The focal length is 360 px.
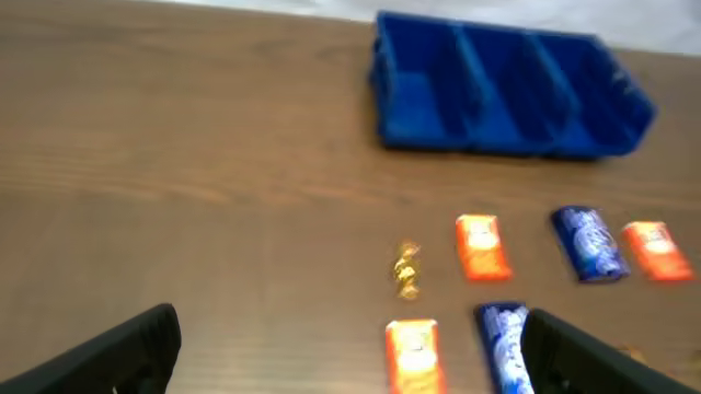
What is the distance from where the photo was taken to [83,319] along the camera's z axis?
0.262m

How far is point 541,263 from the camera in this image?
1.124 ft

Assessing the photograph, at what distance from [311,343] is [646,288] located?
328mm

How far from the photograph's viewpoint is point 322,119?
1.387 ft

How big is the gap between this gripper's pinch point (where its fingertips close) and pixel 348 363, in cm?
19.3

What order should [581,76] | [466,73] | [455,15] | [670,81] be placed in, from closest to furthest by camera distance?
1. [466,73]
2. [581,76]
3. [455,15]
4. [670,81]

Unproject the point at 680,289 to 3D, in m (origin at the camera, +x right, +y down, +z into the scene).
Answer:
(0.332, 0.090, 0.346)

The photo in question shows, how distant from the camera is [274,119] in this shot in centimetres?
41.2

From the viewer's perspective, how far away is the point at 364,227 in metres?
0.341

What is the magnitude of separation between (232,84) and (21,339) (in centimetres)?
32.1

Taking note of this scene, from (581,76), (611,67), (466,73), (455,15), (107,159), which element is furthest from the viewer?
(455,15)

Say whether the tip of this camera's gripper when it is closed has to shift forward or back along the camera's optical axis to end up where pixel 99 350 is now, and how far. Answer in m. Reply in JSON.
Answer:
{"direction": "back", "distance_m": 0.024}

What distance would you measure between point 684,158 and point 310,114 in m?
0.500

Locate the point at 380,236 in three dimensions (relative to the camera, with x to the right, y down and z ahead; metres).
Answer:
(0.036, 0.037, 0.337)

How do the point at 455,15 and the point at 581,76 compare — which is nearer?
the point at 581,76

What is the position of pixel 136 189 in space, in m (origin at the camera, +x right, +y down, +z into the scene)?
(-0.195, -0.008, 0.333)

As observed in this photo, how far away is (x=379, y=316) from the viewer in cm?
29.1

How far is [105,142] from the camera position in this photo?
1.186 feet

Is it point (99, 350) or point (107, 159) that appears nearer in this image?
point (99, 350)

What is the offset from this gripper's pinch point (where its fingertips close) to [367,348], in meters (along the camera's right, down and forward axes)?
(0.019, 0.081, 0.179)

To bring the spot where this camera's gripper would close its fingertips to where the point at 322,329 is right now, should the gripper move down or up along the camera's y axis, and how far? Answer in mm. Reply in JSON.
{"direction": "down", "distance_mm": 68}

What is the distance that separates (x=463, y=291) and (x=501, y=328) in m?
0.046

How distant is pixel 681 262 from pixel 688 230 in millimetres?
57

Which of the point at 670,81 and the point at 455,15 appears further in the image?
the point at 670,81

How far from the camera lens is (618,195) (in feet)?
1.353

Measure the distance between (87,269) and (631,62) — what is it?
2.734 feet

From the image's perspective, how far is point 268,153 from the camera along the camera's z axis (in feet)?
1.249
